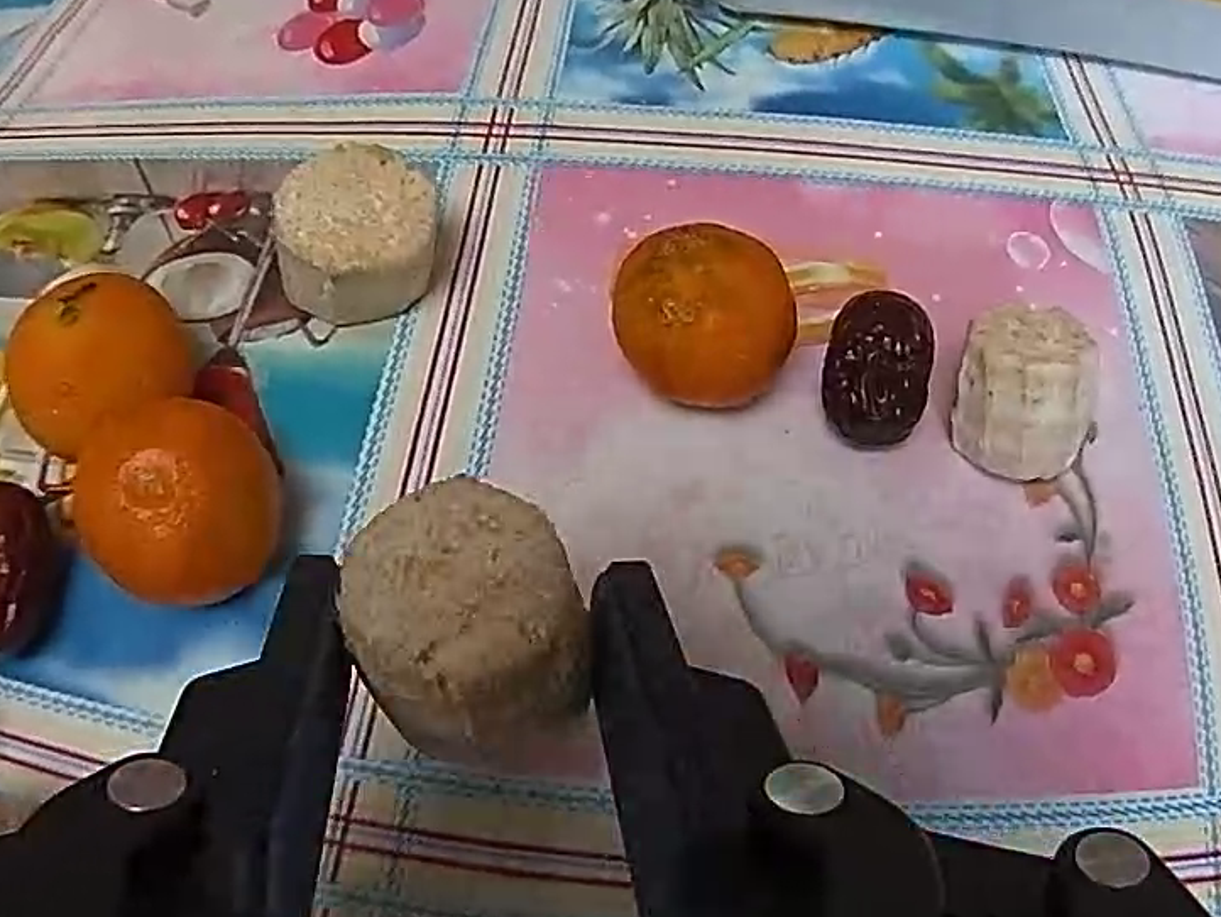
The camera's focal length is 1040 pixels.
To slide the pale chunk seen at (1027, 395) toward the beige round chunk seen at (469, 614), which way do I push it, right or left, from the camera's view?
A: right
B: left
Answer:
B
Using pixel coordinates with the origin at the top-left corner, does the beige round chunk seen at (469, 614) have a smaller x value than the pale chunk seen at (1027, 395)?
A: no
B: yes
Answer:
B
Pulling a blind down over this picture from the top, which disappears first: the beige round chunk seen at (469, 614) or the dark date seen at (878, 369)?
A: the dark date
B: the beige round chunk
Answer:
A
First claim: the beige round chunk seen at (469, 614) is closer to the camera than the dark date seen at (878, 369). Second claim: the dark date seen at (878, 369) is closer to the camera than the beige round chunk seen at (469, 614). Which should be accepted, the first claim or the second claim?
A: the second claim
B: the first claim
Answer:
B
If you cropped rows off the bottom of the photo one at a time, which of the pale chunk seen at (1027, 395) or the beige round chunk seen at (469, 614) would disappear first?
A: the pale chunk
B: the beige round chunk
Answer:
B
